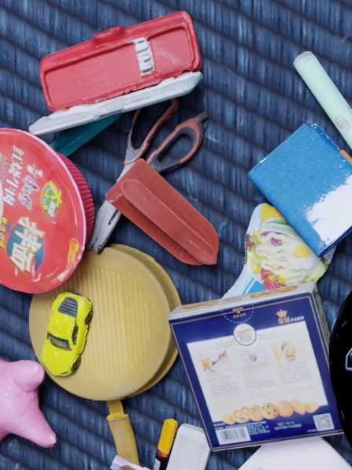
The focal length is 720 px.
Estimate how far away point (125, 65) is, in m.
0.807
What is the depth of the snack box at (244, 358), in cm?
86.1
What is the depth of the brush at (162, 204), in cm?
84.6
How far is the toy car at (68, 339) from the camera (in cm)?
87.7
